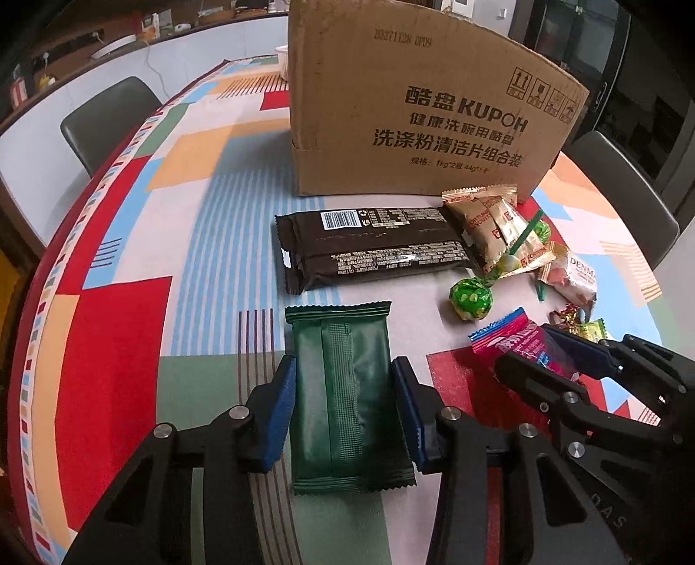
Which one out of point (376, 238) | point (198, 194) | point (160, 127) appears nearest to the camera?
point (376, 238)

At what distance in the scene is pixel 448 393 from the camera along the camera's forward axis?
123mm

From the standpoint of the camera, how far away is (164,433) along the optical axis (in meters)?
0.060

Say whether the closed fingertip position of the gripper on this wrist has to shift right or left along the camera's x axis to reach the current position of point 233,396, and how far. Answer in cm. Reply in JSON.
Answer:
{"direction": "left", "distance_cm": 5.3}

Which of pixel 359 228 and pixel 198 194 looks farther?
pixel 198 194

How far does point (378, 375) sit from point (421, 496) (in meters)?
0.065

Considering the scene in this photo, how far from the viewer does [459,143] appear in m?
0.155

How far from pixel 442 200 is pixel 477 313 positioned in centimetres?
9.9

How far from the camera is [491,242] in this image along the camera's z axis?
0.509 ft

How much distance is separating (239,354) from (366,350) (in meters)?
0.064

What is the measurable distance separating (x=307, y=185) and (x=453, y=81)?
0.123 meters

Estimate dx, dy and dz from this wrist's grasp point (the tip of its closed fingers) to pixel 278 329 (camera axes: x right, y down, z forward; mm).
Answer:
(-34, -17, 5)

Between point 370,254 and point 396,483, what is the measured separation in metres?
0.116

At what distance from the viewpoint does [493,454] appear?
0.060 meters

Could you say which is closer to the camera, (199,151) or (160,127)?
(199,151)

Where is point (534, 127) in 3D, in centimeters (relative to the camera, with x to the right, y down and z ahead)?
(14.6, -12.9, 13.5)

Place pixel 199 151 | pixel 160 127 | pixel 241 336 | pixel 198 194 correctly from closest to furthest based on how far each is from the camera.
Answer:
1. pixel 241 336
2. pixel 198 194
3. pixel 199 151
4. pixel 160 127

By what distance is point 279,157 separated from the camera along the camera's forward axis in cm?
22.0

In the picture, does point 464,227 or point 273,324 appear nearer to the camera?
point 273,324

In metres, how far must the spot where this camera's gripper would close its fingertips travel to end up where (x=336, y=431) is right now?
0.037

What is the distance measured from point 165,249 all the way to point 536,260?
0.264 m

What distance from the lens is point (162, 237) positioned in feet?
0.537

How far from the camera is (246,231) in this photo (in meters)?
0.169

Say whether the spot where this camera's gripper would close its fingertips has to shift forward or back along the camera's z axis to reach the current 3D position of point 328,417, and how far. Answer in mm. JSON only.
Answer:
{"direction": "back", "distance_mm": 28}

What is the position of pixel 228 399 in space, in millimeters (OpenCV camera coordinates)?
(-56, 50, 114)

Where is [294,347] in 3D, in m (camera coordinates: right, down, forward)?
(-0.023, 0.023, 0.119)

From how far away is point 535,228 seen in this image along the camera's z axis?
6.82 inches
